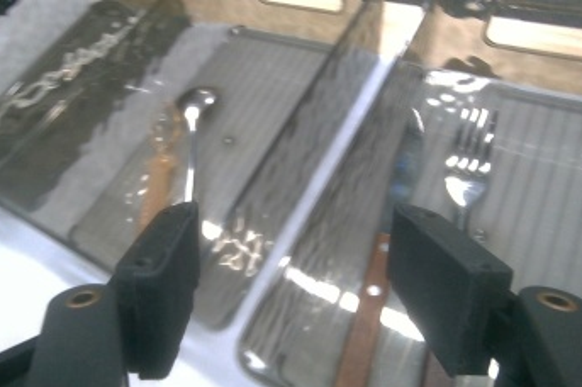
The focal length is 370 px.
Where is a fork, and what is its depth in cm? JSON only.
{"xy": [469, 157], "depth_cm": 24.7}
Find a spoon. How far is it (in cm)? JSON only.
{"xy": [194, 102], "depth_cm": 32.2}
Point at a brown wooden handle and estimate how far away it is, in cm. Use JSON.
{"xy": [374, 280], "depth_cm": 21.6}
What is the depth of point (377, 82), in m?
0.294
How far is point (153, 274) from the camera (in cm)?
6.9
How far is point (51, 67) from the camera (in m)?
0.394
